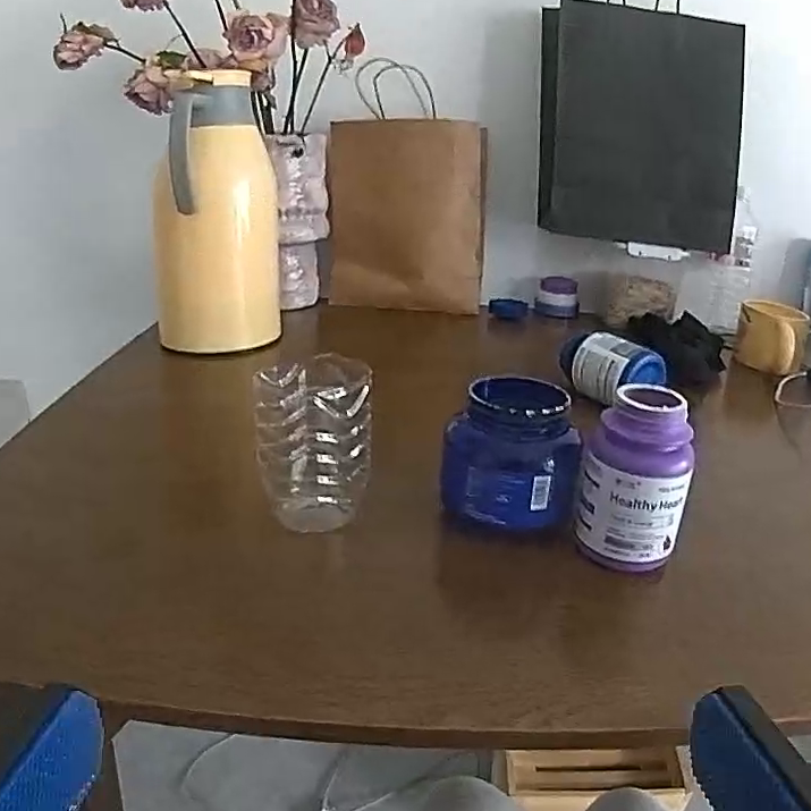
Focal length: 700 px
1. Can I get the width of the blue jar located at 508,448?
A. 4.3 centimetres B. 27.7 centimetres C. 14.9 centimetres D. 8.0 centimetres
D. 8.0 centimetres
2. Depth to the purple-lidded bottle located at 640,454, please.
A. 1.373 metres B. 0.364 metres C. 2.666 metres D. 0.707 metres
B. 0.364 metres
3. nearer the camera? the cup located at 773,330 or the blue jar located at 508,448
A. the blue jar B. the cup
A. the blue jar
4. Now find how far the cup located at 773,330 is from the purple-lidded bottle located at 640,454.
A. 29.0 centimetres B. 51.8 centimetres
B. 51.8 centimetres
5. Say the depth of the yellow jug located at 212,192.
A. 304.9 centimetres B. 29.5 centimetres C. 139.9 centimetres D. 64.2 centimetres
D. 64.2 centimetres
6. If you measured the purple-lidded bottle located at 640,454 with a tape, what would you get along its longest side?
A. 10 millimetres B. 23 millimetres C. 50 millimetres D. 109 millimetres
D. 109 millimetres
